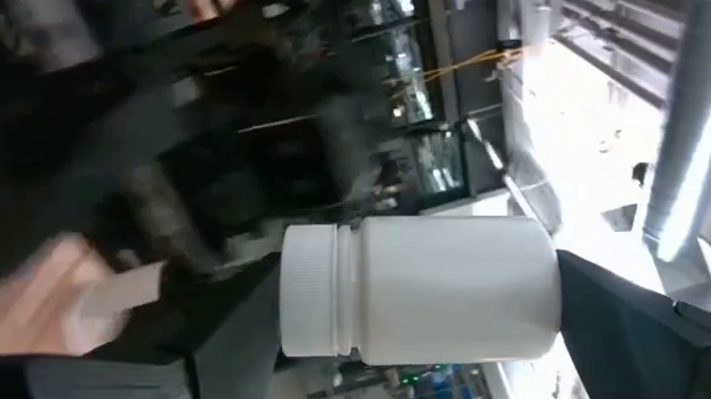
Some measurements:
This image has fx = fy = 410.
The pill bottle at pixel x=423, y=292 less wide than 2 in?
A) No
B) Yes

B) Yes

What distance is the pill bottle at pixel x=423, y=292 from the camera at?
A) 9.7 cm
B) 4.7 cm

A) 9.7 cm

